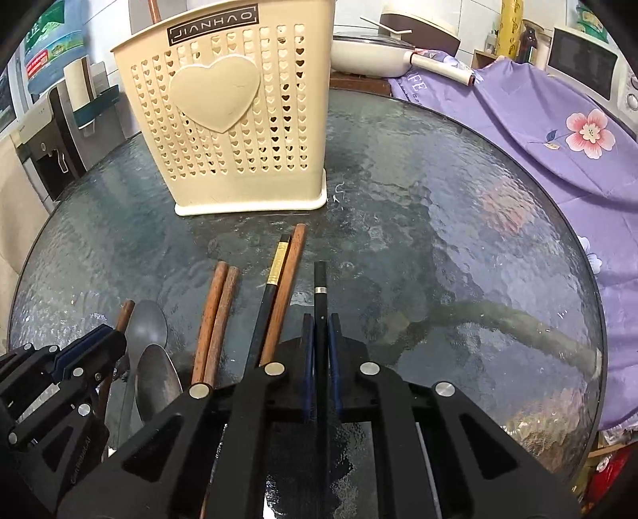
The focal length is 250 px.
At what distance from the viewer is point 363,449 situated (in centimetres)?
9.0

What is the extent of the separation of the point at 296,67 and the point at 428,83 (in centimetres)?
61.4

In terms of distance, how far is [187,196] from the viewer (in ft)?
0.576

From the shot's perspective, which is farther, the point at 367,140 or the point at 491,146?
the point at 491,146

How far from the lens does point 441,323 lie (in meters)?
0.131

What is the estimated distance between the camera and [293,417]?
6.4 centimetres

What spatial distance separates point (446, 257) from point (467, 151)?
223 millimetres

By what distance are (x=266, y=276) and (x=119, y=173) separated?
31.3 cm

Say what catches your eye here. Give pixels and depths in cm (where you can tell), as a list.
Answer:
- white pan [371,56]: 46.4 cm
- purple flowered cloth [538,119]
- silver band [321,290]
- cream perforated utensil holder [231,119]: 12.5 cm
- black gold-banded chopstick [275,271]: 14.6 cm
- round glass table [438,207]

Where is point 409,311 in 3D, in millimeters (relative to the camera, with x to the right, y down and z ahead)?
(54, 32, 137)

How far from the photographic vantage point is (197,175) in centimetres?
16.0

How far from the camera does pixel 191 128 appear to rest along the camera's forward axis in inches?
4.99

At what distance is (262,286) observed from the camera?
0.482ft

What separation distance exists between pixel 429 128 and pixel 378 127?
9.0 cm

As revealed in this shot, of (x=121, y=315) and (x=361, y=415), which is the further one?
(x=121, y=315)

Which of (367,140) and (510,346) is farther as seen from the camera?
(367,140)

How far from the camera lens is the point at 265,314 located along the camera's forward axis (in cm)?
13.2

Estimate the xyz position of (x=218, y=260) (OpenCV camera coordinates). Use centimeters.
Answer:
(-6.9, 0.2, 15.9)
